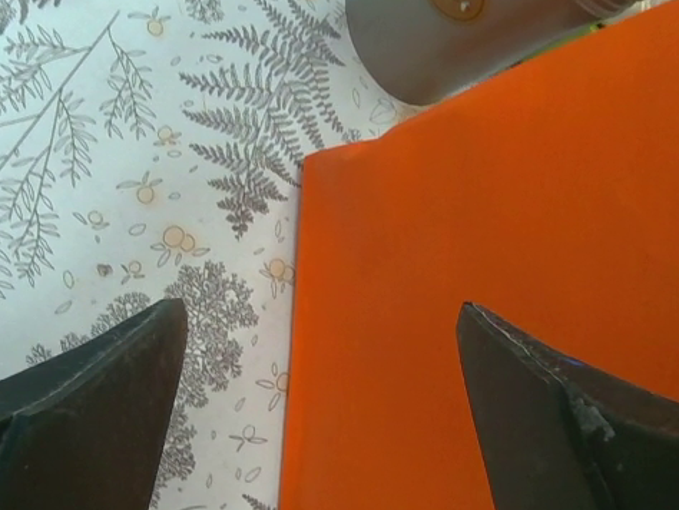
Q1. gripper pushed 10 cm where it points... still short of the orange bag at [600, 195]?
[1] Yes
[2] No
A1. [2] No

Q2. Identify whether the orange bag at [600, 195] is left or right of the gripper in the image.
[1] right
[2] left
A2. [1] right

